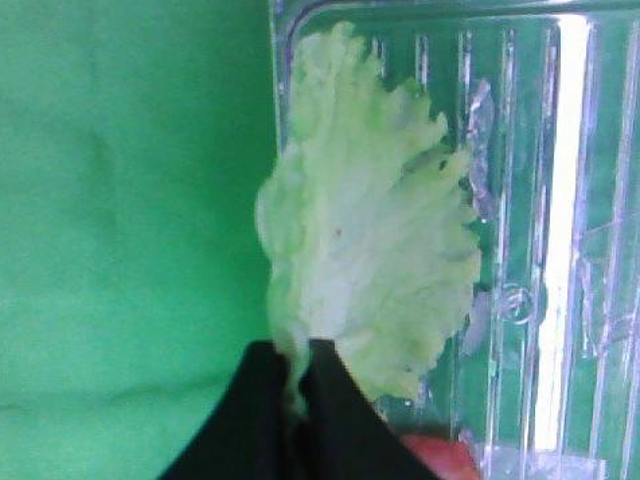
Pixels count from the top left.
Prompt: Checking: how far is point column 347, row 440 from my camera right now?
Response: 8.5 cm

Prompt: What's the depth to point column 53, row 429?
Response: 19.3 cm

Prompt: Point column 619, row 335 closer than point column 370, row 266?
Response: No

